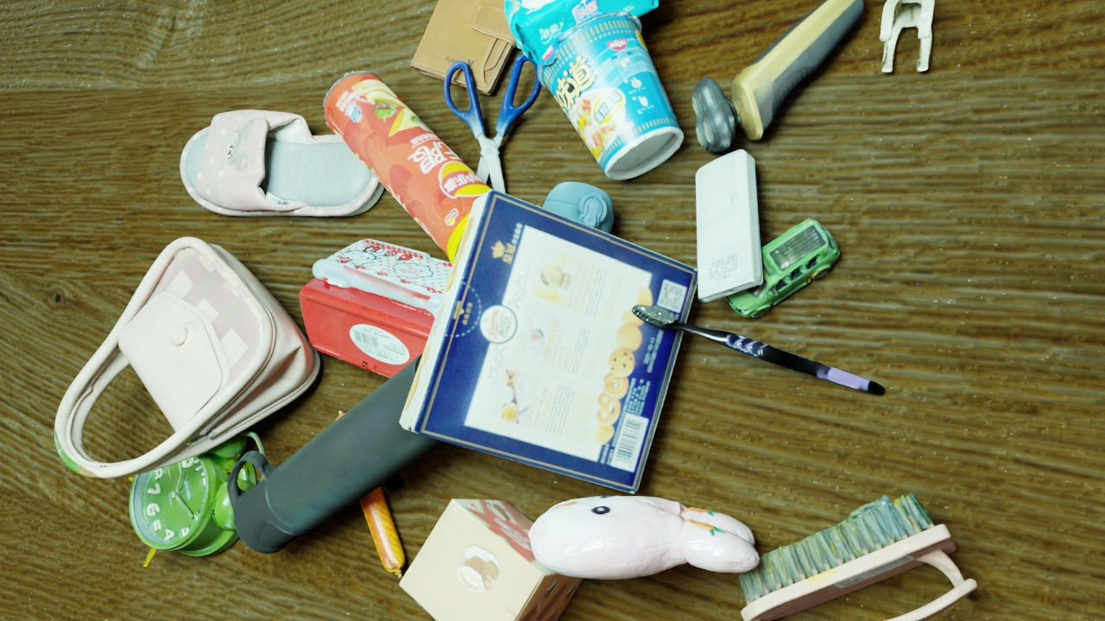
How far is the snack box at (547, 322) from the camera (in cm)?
59.1
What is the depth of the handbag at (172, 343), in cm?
74.8
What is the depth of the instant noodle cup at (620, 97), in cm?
65.9
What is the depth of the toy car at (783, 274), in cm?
60.0
